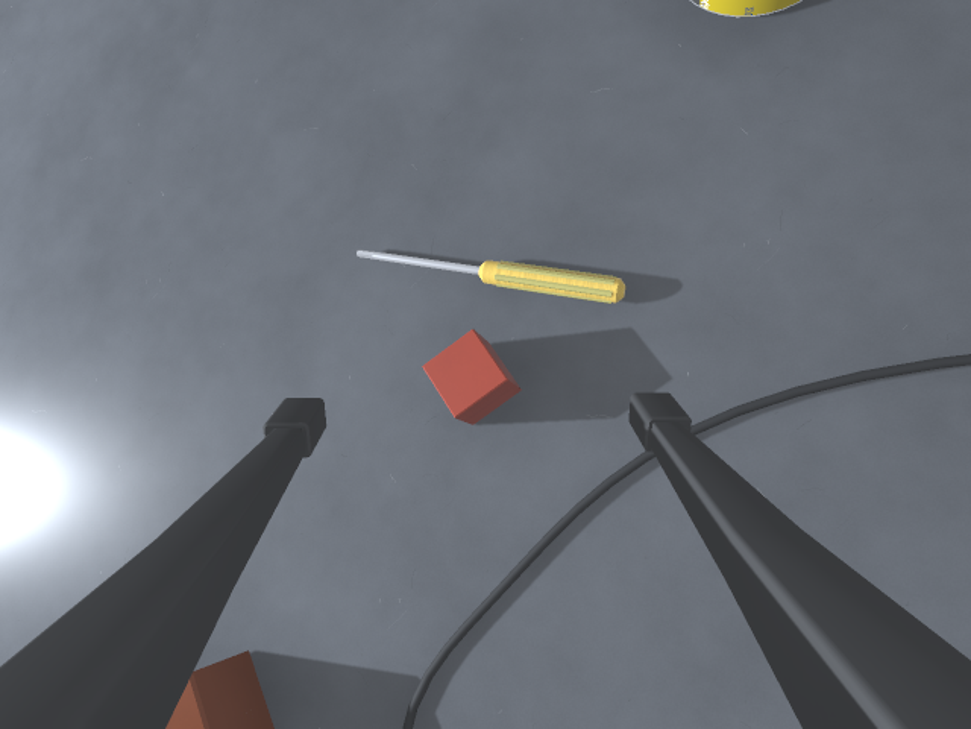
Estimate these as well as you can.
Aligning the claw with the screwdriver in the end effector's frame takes 24 mm to the right and 0 mm up.
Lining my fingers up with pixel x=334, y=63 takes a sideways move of 86 mm to the left.
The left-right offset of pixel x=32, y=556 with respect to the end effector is 264 mm to the left.
